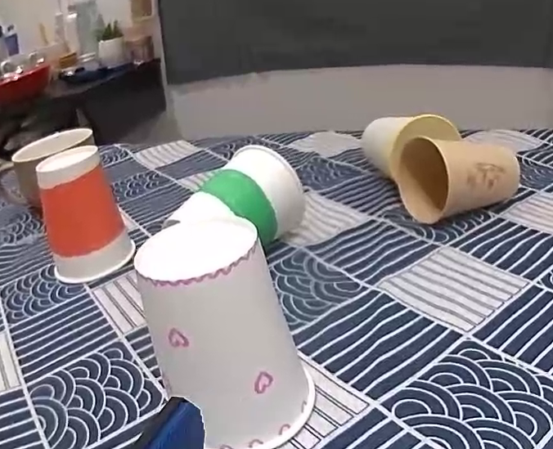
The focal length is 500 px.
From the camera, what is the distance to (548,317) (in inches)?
10.39

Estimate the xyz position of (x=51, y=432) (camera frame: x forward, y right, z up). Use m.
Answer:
(0.239, -0.129, -0.107)

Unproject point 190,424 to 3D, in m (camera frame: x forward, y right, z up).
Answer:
(0.110, -0.022, -0.045)

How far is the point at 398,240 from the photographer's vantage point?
0.37 metres

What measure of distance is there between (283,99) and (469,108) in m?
0.43

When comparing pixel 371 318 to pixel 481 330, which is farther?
pixel 371 318

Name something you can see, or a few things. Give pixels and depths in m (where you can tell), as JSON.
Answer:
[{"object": "orange cup", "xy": [81, 223], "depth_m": 0.365}, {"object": "green-banded white cup", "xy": [245, 199], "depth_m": 0.344}, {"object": "brown cup", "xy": [457, 178], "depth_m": 0.355}, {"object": "tan mug", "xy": [32, 166]}, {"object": "cream cup", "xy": [388, 137], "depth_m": 0.438}]

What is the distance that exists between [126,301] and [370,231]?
194mm

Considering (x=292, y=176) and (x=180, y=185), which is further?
(x=180, y=185)

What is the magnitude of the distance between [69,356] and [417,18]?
0.98 m

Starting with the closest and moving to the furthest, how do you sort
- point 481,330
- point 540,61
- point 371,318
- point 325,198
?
point 481,330 < point 371,318 < point 325,198 < point 540,61

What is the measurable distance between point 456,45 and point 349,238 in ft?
2.68

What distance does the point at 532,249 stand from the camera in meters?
0.33

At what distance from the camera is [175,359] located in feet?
0.65

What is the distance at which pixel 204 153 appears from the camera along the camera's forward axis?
0.62m

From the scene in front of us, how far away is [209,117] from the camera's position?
48.77 inches

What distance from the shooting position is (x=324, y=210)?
43.3 cm

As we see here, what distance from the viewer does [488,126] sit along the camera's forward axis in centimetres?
106.9
